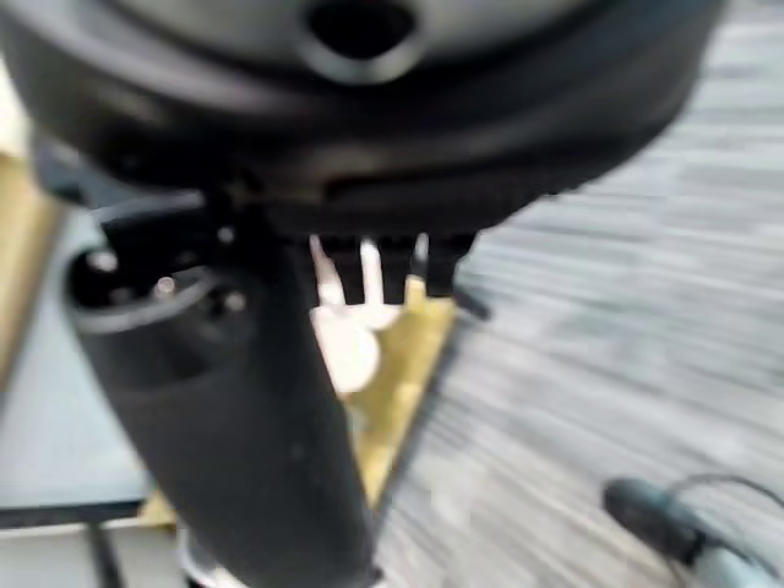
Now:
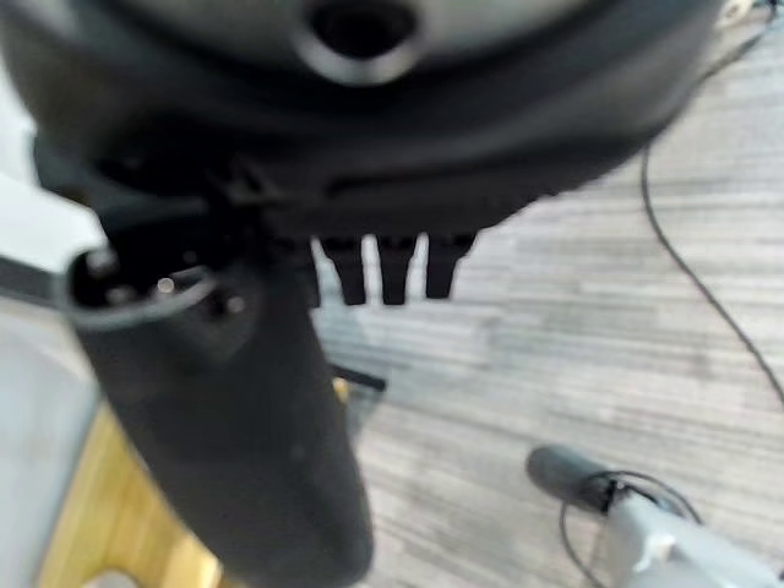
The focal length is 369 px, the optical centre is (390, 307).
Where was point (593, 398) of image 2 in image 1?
[745, 360]
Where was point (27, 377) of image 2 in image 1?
hidden
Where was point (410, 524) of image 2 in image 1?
[497, 449]
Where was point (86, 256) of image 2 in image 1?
on the gripper
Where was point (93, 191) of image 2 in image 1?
on the gripper
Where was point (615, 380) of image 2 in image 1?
[780, 343]
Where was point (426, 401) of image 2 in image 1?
[533, 336]
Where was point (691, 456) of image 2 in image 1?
out of view
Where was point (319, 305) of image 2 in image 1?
on the gripper
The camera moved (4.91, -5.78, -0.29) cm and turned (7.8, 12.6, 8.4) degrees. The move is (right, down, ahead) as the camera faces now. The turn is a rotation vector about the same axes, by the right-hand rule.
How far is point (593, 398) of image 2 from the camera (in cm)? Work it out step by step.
Same point in image 1: (745, 360)
Lens distortion: small
With the camera's turn undone = (745, 360) rotated by (-7.8, -12.6, -8.4) degrees = (625, 360)
Parallax in y = 360 - 398 = -38 px
Pixels from centre = 360 - 307 = 53 px
Depth = (focal length * move down - pixels from centre * move ahead) / parallax = (369 * (-5.78) - 53 * (-0.29)) / (-38) = (-2132.82 - (-15.37)) / (-38) = -2117.45 / (-38) = 55.7 cm
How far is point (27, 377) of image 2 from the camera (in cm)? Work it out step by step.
Same point in image 1: hidden, so can't triangulate
Depth by eye ≈ 45.1 cm
